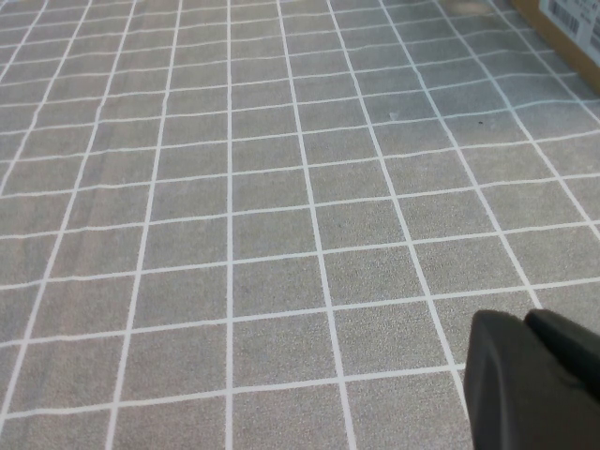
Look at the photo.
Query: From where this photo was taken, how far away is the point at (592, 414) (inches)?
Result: 2.8
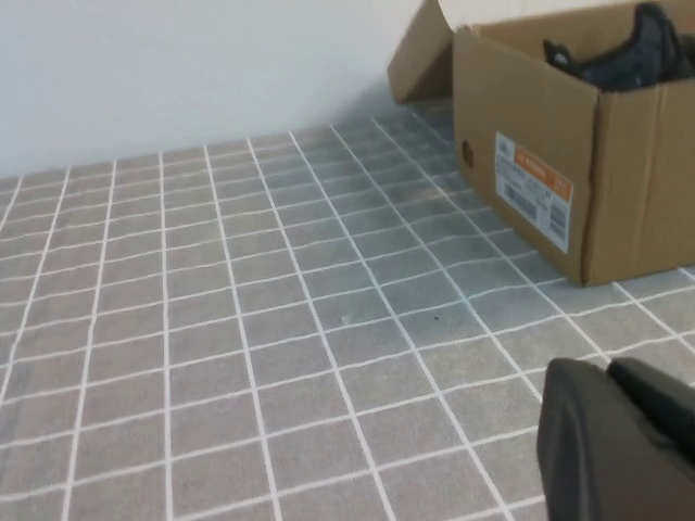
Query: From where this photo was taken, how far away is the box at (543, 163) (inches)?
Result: 17.9
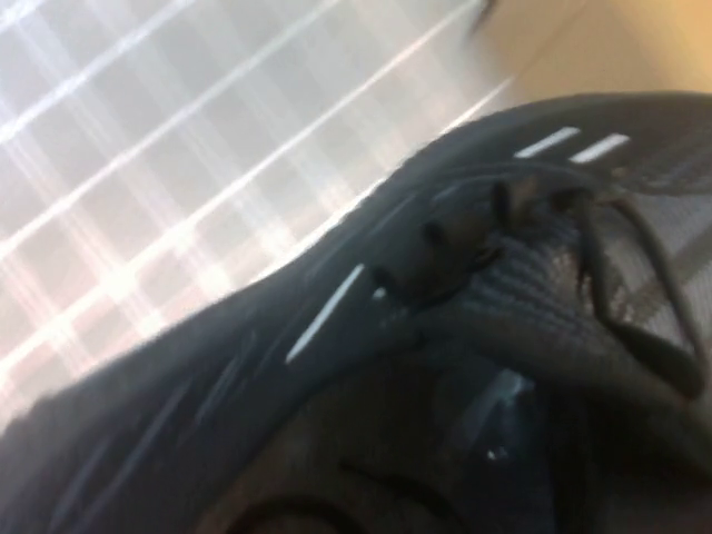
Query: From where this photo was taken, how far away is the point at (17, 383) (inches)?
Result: 14.1
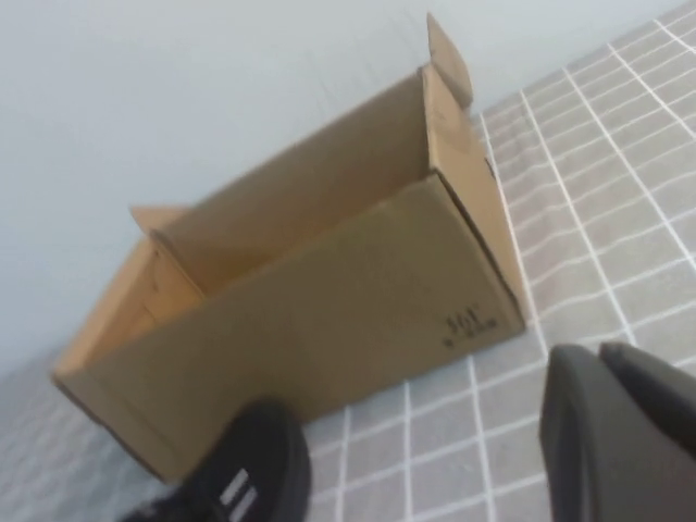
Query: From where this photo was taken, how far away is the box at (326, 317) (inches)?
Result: 16.4
